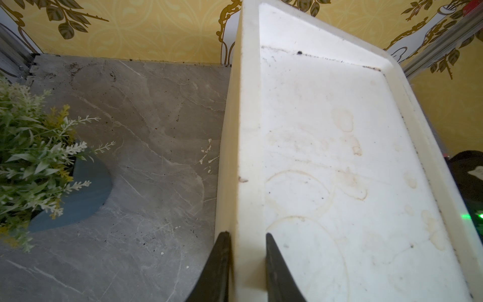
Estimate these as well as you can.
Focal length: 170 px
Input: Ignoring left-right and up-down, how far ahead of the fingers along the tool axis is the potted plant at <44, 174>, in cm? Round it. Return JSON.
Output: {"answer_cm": 8}
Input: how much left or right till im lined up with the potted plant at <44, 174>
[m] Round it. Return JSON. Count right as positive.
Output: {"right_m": -0.20}
